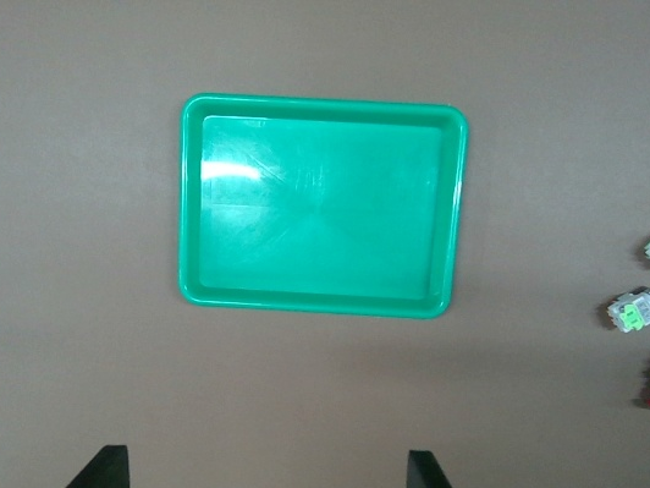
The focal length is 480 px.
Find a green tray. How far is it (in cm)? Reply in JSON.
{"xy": [320, 207], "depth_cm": 59.1}
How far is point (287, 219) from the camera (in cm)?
59.5
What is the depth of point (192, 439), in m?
0.649
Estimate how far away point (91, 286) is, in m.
0.616
